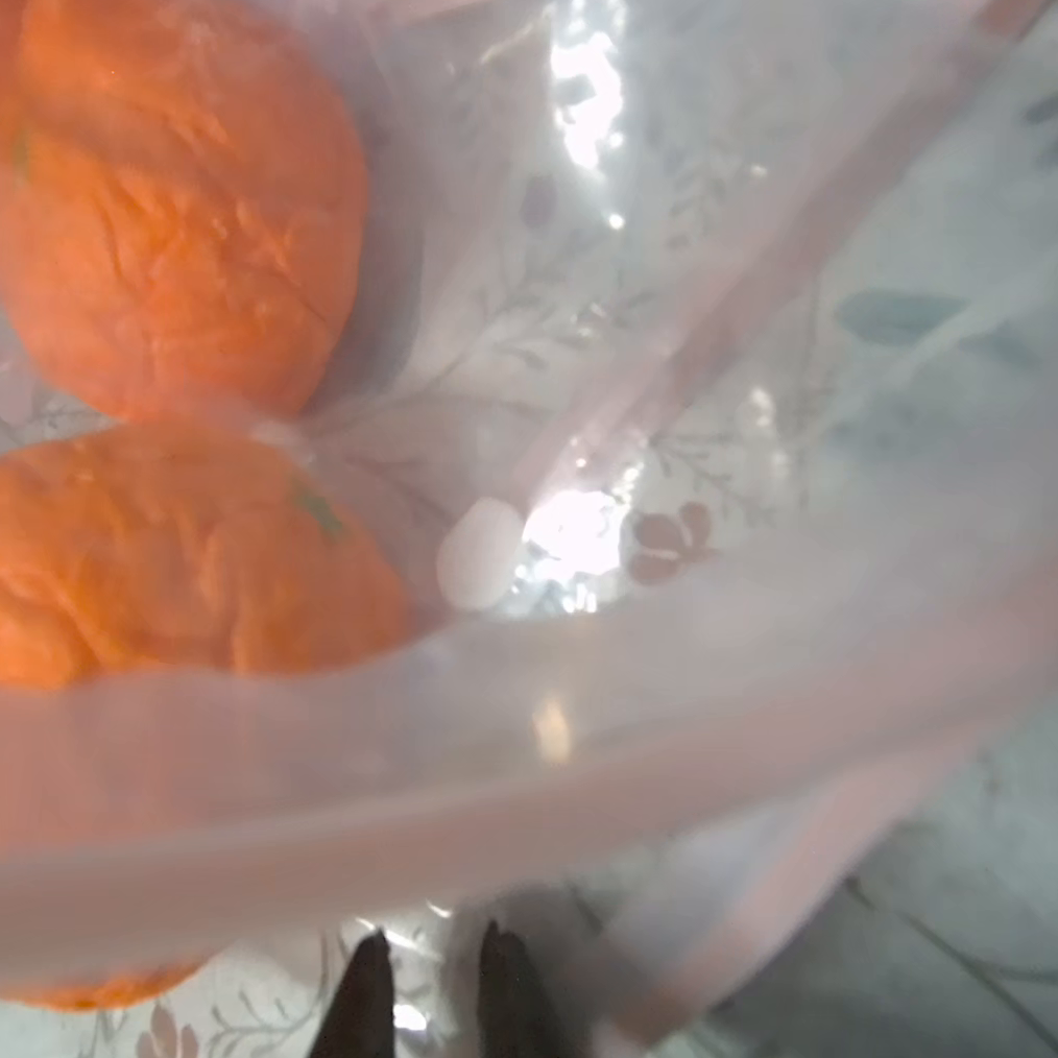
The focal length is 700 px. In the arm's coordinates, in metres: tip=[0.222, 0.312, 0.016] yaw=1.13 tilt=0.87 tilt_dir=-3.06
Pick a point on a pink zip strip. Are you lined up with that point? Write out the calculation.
Pink zip strip: at (765, 256)
Where the gripper would land if lowered vertically: (467, 969)
Gap right in the image: about 0.049 m
Gap up in the image: about 0.089 m
Image right, in the arm's axes = (cos(yaw), sin(yaw)) = (cos(1.13), sin(1.13)) = (0.427, 0.904)
Image up, in the arm's axes = (-sin(yaw), cos(yaw)) = (-0.904, 0.427)
Move = gap right * image right + gap up * image up = 0.049 * (0.427, 0.904) + 0.089 * (-0.904, 0.427) = (-0.060, 0.082) m
Goal = tip + move = (0.222, 0.312) + (-0.060, 0.082) = (0.162, 0.394) m
Length of the move = sqrt((-0.060)^2 + 0.082^2) = 0.102 m
Lined up (within 0.02 m)? 0.102 >= 0.02, so no
